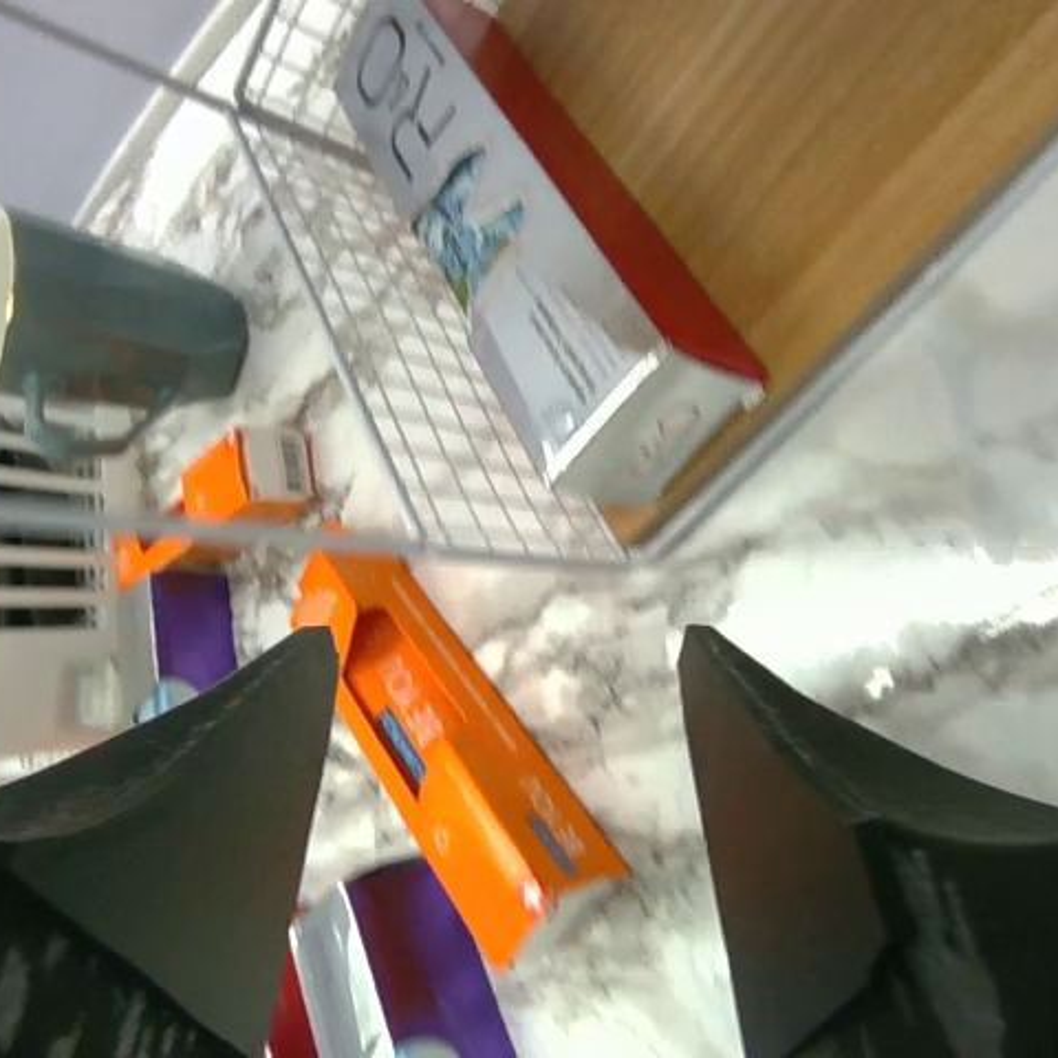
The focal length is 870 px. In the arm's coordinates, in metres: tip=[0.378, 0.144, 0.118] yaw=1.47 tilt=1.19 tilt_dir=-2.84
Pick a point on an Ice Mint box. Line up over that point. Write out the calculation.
Ice Mint box: at (613, 364)
Spot straight below the gripper: (802, 649)
Error right in the picture ≈ -0.011 m
Error up in the picture ≈ 0.064 m
Picture right, in the arm's axes = (cos(yaw), sin(yaw)) = (cos(1.47), sin(1.47)) = (0.101, 0.995)
Picture up, in the arm's axes = (-sin(yaw), cos(yaw)) = (-0.995, 0.101)
Move = error right × picture right + error up × picture up = -0.011 × (0.101, 0.995) + 0.064 × (-0.995, 0.101) = (-0.065, -0.004) m
Target = tip + move = (0.378, 0.144) + (-0.065, -0.004) = (0.313, 0.140) m
Distance to move = √((-0.065)² + (-0.004)²) = 0.065 m
Lined up to begin with (within 0.02 m)? 0.065 ≥ 0.02, so no
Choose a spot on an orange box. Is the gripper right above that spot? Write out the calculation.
Orange box: at (516, 849)
Spot straight below the gripper: (802, 649)
Error right in the picture ≈ -0.074 m
Error up in the picture ≈ -0.054 m
Picture right, in the arm's axes = (cos(yaw), sin(yaw)) = (cos(1.47), sin(1.47)) = (0.101, 0.995)
Picture up, in the arm's axes = (-sin(yaw), cos(yaw)) = (-0.995, 0.101)
Move = error right × picture right + error up × picture up = -0.074 × (0.101, 0.995) + (-0.054) × (-0.995, 0.101) = (0.046, -0.079) m
Target = tip + move = (0.378, 0.144) + (0.046, -0.079) = (0.424, 0.065) m
Distance to move = √(0.046² + (-0.079)²) = 0.091 m
Lined up (within 0.02 m)? 0.091 ≥ 0.02, so no
